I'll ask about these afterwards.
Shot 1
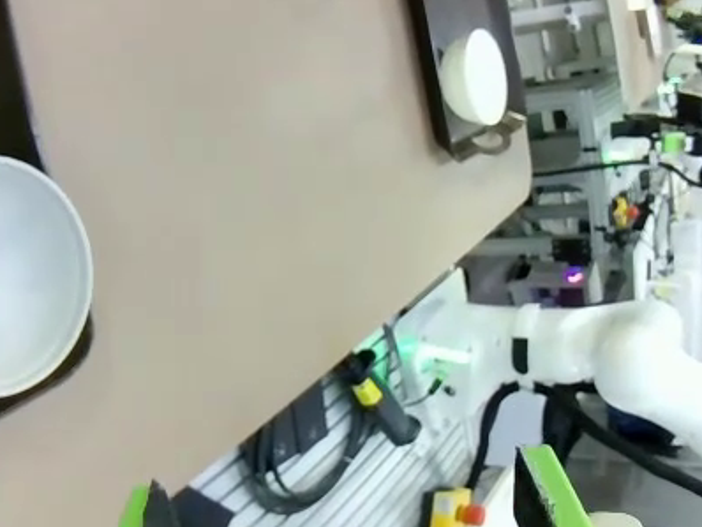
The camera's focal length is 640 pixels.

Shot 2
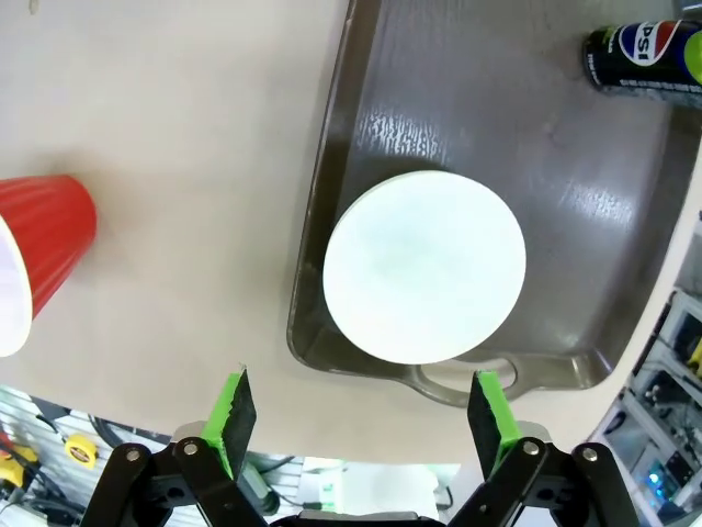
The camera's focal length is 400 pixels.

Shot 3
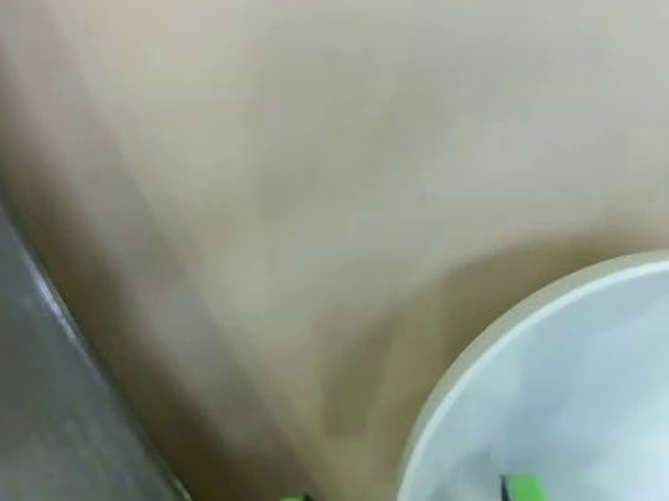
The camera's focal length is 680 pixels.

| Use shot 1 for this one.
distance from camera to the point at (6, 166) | 29.3 centimetres. |
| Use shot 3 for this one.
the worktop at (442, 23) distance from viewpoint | 14.9 centimetres. |
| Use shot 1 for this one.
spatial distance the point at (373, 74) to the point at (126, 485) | 44.7 centimetres. |
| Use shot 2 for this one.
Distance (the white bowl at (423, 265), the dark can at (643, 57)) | 17.9 centimetres. |
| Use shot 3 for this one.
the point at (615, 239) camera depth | 15.8 centimetres. |
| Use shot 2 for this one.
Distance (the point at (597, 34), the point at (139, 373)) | 42.8 centimetres. |
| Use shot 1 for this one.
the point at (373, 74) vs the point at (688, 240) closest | The point at (373, 74). |
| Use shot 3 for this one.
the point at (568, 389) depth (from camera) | 14.6 centimetres. |
